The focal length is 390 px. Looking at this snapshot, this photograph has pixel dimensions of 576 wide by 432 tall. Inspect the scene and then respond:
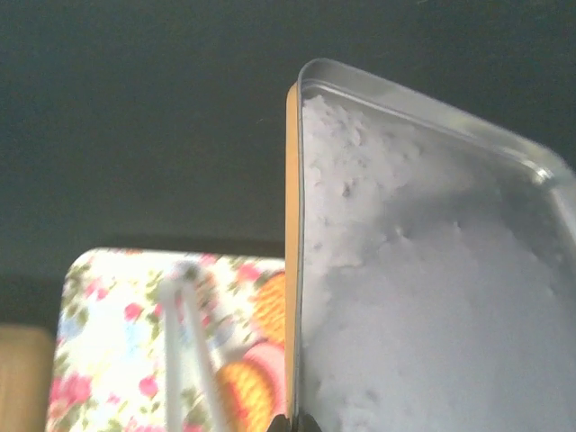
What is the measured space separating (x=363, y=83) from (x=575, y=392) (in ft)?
0.653

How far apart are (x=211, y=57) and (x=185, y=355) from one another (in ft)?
0.742

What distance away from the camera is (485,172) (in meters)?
0.232

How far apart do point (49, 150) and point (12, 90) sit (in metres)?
0.069

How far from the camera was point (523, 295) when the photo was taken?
0.687ft

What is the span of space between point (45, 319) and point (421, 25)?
14.11 inches

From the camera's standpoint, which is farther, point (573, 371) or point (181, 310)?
point (181, 310)

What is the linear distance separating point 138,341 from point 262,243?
0.373ft

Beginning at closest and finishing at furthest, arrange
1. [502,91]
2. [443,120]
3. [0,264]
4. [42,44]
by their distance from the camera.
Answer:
[443,120] → [502,91] → [0,264] → [42,44]

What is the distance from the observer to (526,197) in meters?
0.237

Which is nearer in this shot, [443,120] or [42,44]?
[443,120]

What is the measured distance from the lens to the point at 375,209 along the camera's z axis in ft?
0.633

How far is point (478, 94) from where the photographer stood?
27.4cm

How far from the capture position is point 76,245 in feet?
0.981

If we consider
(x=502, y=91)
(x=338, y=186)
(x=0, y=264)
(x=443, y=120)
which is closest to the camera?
(x=338, y=186)

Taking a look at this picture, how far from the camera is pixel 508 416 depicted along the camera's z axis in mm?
184

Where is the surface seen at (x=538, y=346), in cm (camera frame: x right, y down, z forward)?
(13.1, 6.9, 20.2)

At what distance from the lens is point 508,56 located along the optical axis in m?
0.275

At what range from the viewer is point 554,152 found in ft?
0.855

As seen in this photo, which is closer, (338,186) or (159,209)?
(338,186)

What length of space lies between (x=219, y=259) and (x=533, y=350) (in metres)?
0.195

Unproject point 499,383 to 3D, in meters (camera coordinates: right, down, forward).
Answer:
(0.102, 0.081, 0.186)

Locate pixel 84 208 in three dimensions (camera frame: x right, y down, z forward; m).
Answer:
(-0.159, -0.006, 0.303)
